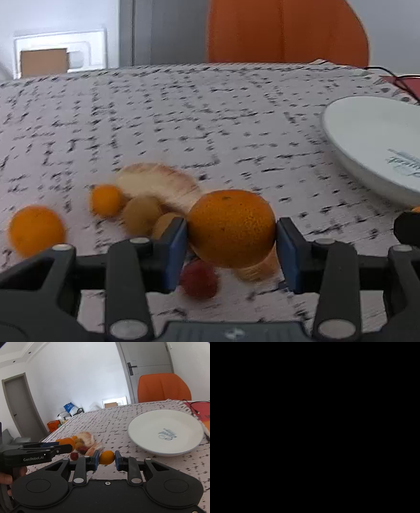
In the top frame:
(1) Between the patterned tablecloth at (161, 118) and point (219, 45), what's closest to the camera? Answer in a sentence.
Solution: The patterned tablecloth at (161, 118) is the nearer one.
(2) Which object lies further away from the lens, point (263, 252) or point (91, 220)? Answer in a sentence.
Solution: Point (91, 220) is deeper.
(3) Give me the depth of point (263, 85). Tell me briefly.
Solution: Somewhere near 47.9cm.
